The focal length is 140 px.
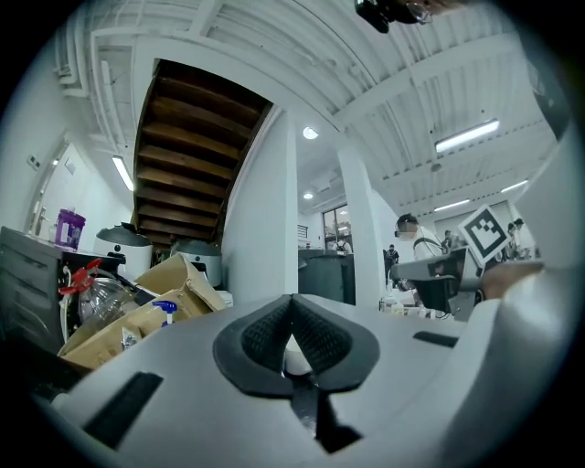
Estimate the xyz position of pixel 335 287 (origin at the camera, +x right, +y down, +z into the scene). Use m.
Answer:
(0.358, 0.465, 1.044)

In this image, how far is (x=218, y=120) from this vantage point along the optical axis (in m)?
1.102

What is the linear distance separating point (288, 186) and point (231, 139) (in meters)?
1.057

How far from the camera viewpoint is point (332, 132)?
53.12 inches

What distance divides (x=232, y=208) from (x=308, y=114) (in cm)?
159.8

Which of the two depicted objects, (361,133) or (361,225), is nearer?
(361,225)

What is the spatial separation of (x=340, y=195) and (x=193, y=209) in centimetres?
606.6

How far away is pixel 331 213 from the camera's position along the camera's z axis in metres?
6.717

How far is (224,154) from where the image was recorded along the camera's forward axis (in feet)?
4.423

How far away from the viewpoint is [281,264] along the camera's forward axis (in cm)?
77.9

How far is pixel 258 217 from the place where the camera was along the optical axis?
1.154 metres

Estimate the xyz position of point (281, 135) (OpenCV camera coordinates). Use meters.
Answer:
(-0.079, -0.851, 1.096)

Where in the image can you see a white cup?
(294, 353)

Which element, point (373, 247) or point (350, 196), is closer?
point (373, 247)

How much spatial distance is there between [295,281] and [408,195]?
4.144 meters

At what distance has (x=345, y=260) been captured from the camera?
147.0 centimetres

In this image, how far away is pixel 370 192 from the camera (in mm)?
1357

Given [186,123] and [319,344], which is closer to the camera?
[319,344]
